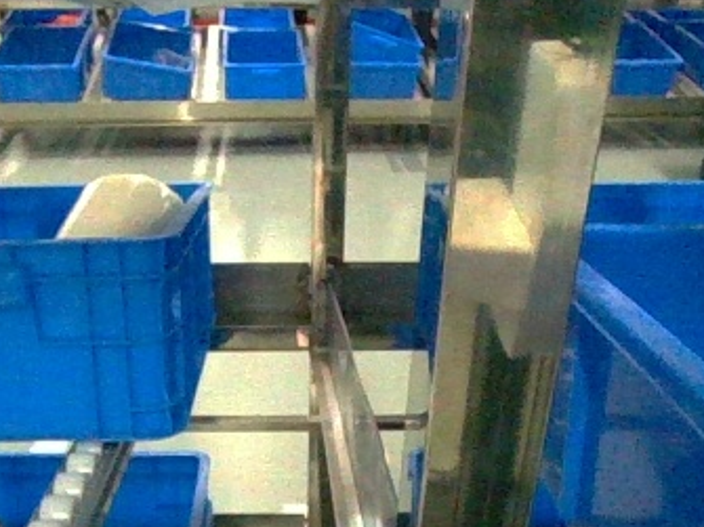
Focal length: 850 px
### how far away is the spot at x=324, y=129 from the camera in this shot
Maybe 1.001 metres.

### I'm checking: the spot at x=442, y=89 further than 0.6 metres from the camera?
Nope

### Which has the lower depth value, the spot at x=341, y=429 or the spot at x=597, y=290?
The closer one is the spot at x=597, y=290.

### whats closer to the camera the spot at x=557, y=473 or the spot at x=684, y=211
The spot at x=557, y=473 is closer.

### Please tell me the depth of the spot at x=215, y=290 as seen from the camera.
Around 1.041 metres.

